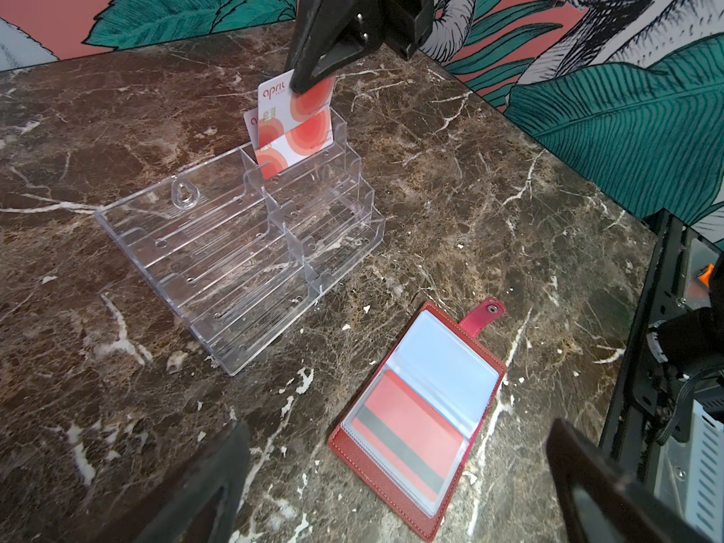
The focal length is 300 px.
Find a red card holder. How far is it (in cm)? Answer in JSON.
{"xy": [408, 428], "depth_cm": 25.5}
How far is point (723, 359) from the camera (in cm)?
32.0
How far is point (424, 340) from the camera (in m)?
0.300
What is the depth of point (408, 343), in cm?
29.3
